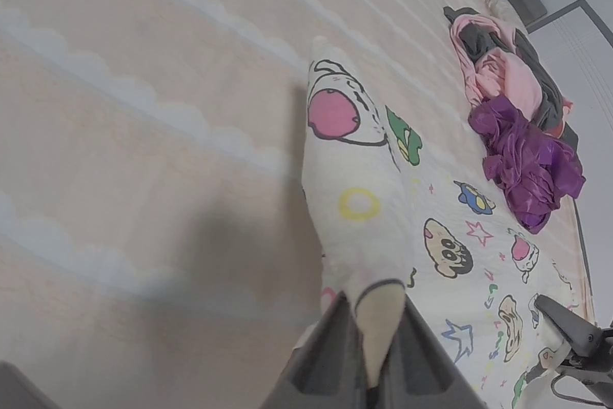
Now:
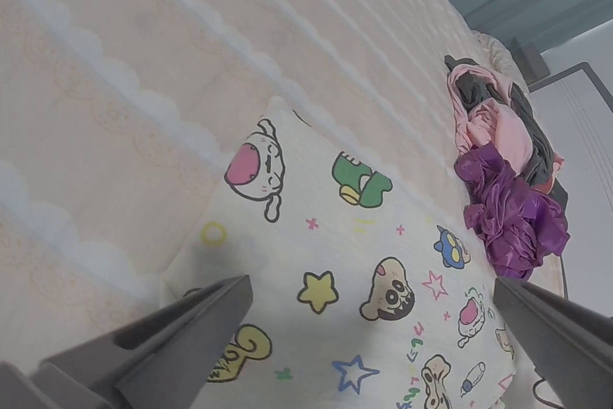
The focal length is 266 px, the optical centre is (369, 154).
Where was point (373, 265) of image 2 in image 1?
[422, 229]
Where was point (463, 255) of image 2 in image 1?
[487, 202]
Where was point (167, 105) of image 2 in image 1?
[192, 112]
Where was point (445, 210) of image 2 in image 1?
[466, 165]
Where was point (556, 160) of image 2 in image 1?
[566, 104]
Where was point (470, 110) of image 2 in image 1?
[476, 61]
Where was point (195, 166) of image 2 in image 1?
[236, 169]
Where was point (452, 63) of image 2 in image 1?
[452, 15]
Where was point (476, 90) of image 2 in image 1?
[481, 40]
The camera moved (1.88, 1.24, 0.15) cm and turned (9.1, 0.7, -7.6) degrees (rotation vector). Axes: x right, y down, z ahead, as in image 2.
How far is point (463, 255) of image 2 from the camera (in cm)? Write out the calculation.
Match in image 1: (487, 202)
Lens distortion: too large to triangulate
Depth by eye ≈ 23.9 cm
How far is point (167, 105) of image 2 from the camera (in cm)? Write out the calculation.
Match in image 1: (192, 112)
Lens distortion: too large to triangulate
Depth by eye ≈ 12.1 cm
